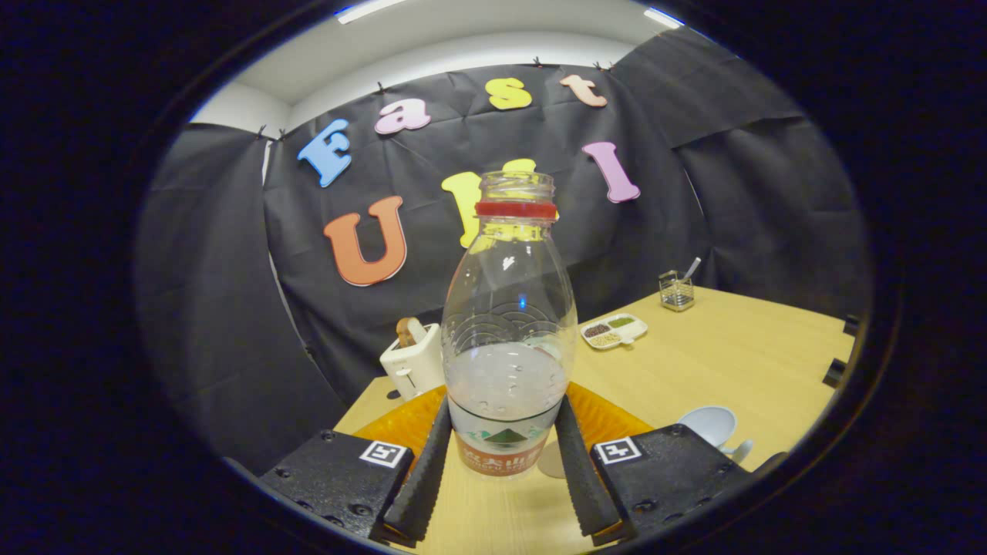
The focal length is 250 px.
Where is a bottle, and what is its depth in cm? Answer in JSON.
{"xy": [509, 314], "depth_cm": 9.1}
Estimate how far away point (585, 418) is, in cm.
9.6
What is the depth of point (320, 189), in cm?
65.9
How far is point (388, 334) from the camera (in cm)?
79.8
